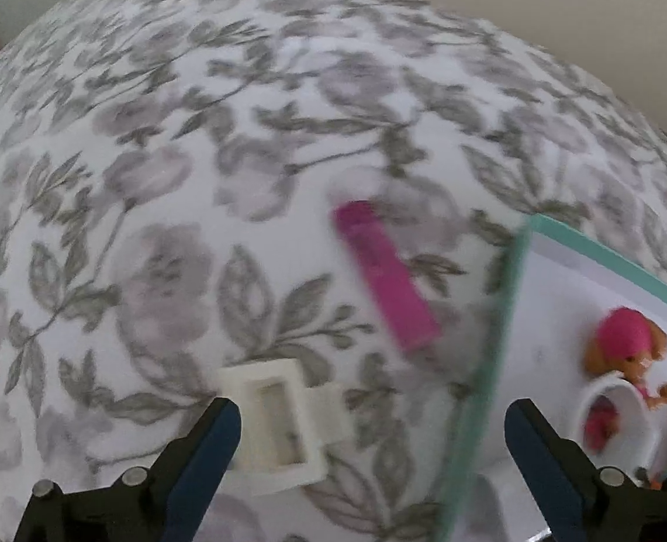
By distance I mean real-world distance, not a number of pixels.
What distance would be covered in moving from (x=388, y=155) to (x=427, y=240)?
0.061 metres

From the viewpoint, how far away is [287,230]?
0.187 metres

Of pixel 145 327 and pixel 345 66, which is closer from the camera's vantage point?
pixel 145 327

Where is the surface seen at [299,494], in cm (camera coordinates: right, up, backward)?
(-1.8, -9.8, -13.7)

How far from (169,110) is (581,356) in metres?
0.312

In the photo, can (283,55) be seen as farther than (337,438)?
Yes

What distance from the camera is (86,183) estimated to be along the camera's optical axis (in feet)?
0.658

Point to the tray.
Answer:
(488, 371)

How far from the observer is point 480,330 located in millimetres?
169

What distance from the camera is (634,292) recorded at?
167mm

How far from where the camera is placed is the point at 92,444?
0.458 feet

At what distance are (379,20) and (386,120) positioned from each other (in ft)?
0.491

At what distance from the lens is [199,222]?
188mm

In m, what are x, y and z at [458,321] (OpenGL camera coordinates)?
(0.062, -0.025, -0.170)

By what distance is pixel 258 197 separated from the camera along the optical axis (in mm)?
195

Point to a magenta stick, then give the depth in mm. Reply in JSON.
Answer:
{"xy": [386, 278], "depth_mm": 170}

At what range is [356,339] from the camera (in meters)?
0.166

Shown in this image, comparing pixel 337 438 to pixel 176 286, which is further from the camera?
pixel 176 286

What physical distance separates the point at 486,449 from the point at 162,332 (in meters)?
0.168
